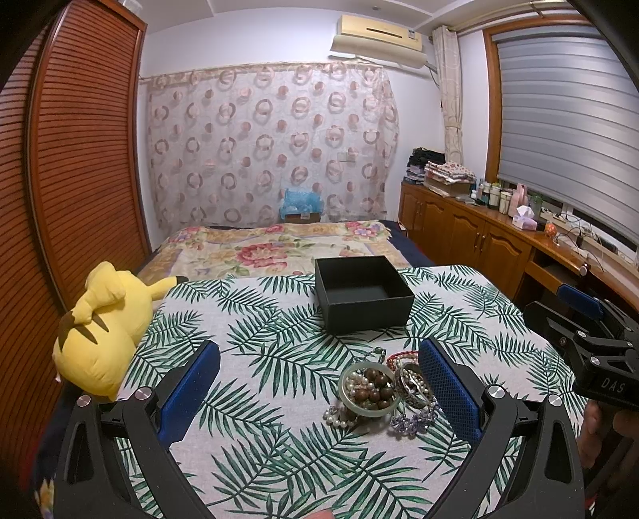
Query: Tell me the distance between the camera and the spot at x=176, y=353. Round it.
Result: 29 cm
Query: which one closer to camera, the spot at x=432, y=201 or the spot at x=337, y=281?
Result: the spot at x=337, y=281
Query: What's farther from the viewpoint: the spot at x=157, y=171 or the spot at x=515, y=183?
Result: the spot at x=157, y=171
Query: Are the camera and the spot at x=378, y=124 less than 300 cm apart? (Y/N)
Result: Y
Query: How far into the scene is the spot at x=213, y=104, counting from the camera? Round it.
Result: 160 cm
